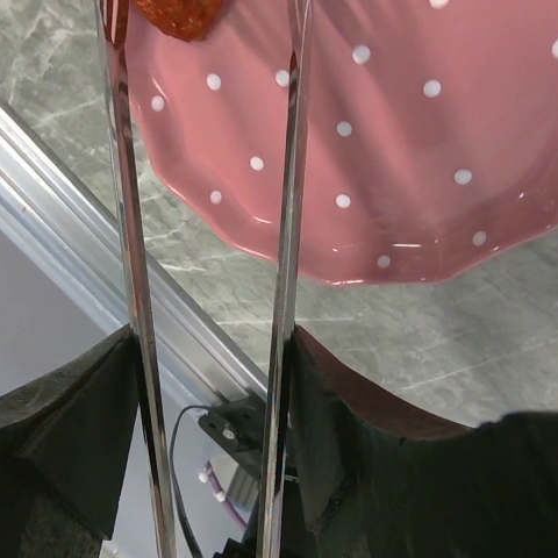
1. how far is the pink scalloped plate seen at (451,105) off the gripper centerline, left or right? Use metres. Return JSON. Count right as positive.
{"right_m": 0.088}
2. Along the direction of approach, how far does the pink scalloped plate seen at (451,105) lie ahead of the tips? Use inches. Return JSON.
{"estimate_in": 3.1}
